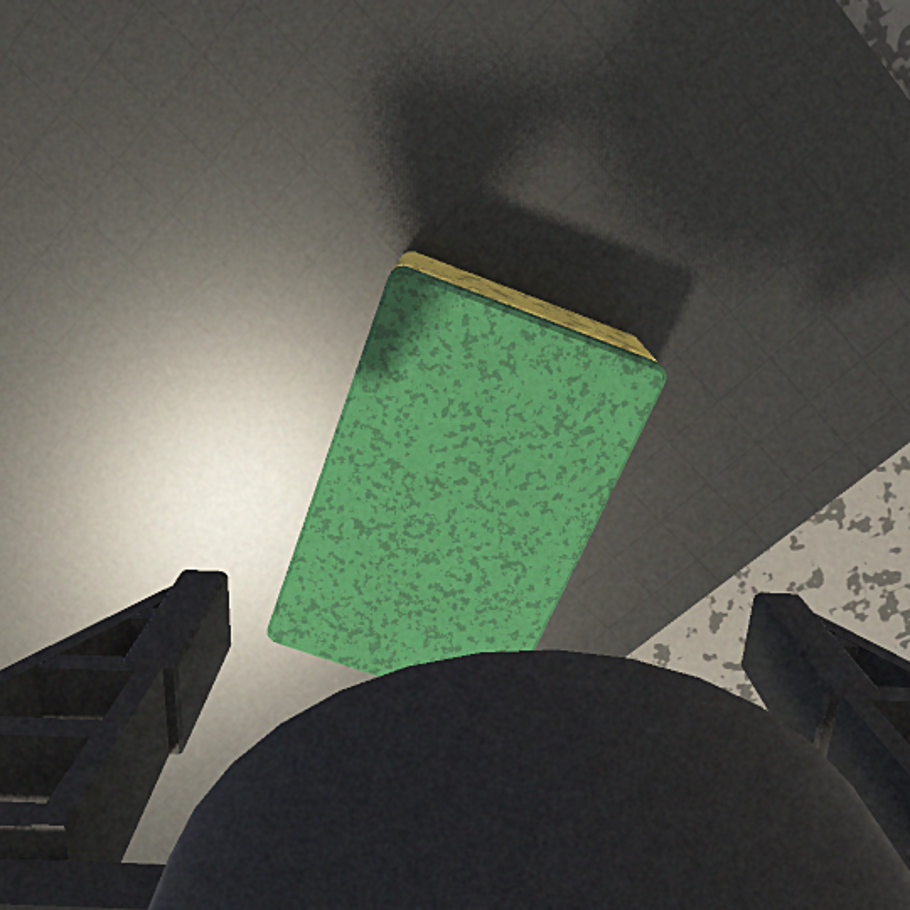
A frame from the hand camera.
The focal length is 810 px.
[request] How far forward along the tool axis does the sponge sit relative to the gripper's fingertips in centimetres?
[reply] ~5.7 cm
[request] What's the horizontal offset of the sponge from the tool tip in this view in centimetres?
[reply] left 0.3 cm
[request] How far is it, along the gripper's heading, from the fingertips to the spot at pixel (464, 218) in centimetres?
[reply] ~8.8 cm
